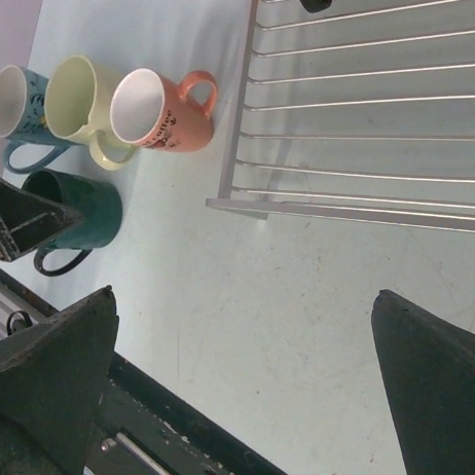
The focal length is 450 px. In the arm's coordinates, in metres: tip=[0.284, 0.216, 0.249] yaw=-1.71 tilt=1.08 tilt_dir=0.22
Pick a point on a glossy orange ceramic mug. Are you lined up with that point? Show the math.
Glossy orange ceramic mug: pixel (161, 122)
Going straight down, the gripper lands at: (415, 288)
Gap right in the picture ≈ -0.189 m
Gap up in the picture ≈ 0.145 m
Picture right, in the arm's axes = (cos(yaw), sin(yaw)) = (cos(-1.71), sin(-1.71)) = (-0.139, -0.990)
Picture up, in the arm's axes = (-sin(yaw), cos(yaw)) = (0.990, -0.139)
Move = gap right × picture right + gap up × picture up = -0.189 × (-0.139, -0.990) + 0.145 × (0.990, -0.139) = (0.170, 0.167) m
Target = tip + move = (0.284, 0.216) + (0.170, 0.167) = (0.454, 0.383) m
Distance to move = √(0.170² + 0.167²) = 0.238 m
Lined up (within 0.02 m)? 0.238 ≥ 0.02, so no
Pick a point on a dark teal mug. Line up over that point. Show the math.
Dark teal mug: pixel (79, 192)
Going straight down, the gripper lands at: (415, 288)
Gap right in the picture ≈ -0.334 m
Gap up in the picture ≈ 0.103 m
Picture right, in the arm's axes = (cos(yaw), sin(yaw)) = (cos(-1.71), sin(-1.71)) = (-0.139, -0.990)
Picture up, in the arm's axes = (-sin(yaw), cos(yaw)) = (0.990, -0.139)
Move = gap right × picture right + gap up × picture up = -0.334 × (-0.139, -0.990) + 0.103 × (0.990, -0.139) = (0.148, 0.316) m
Target = tip + move = (0.284, 0.216) + (0.148, 0.316) = (0.432, 0.532) m
Distance to move = √(0.148² + 0.316²) = 0.349 m
Lined up before the move (within 0.02 m)? 0.349 ≥ 0.02, so no
